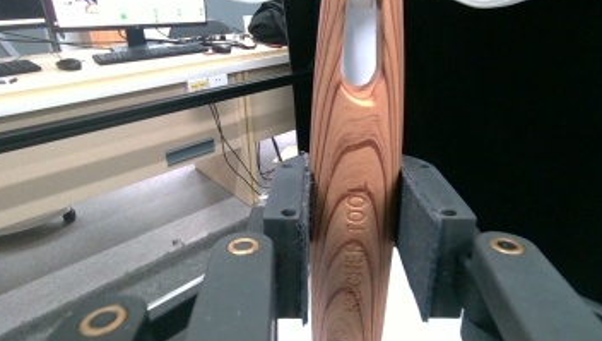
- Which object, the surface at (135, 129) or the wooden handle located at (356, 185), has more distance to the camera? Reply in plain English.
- The surface at (135, 129).
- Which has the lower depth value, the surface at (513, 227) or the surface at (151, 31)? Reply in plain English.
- The surface at (513, 227) is nearer the lens.
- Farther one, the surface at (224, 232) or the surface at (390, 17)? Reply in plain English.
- It's the surface at (224, 232).
